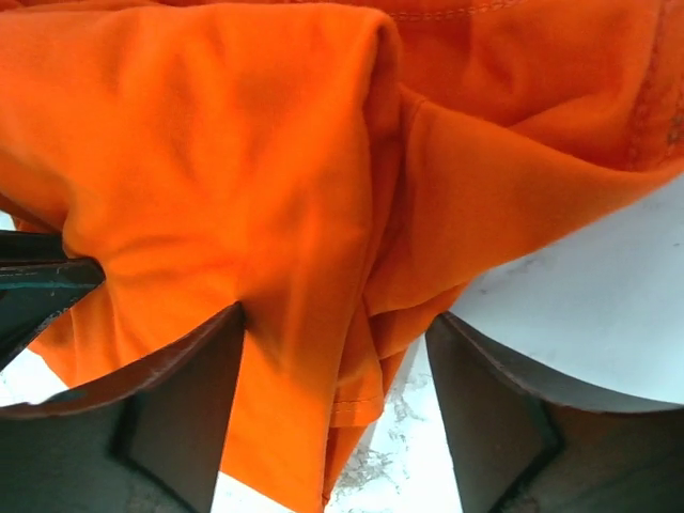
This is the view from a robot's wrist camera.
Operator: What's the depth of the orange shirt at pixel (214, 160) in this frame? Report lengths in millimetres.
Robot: 131 mm
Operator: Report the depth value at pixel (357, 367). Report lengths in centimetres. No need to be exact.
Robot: 14 cm
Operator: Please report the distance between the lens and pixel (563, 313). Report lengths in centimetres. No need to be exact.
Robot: 13 cm
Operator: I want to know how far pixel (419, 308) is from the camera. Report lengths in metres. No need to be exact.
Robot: 0.14 m
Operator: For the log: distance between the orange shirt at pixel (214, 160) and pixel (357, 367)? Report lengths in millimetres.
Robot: 80 mm
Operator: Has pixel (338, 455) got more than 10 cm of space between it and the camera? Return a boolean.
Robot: true
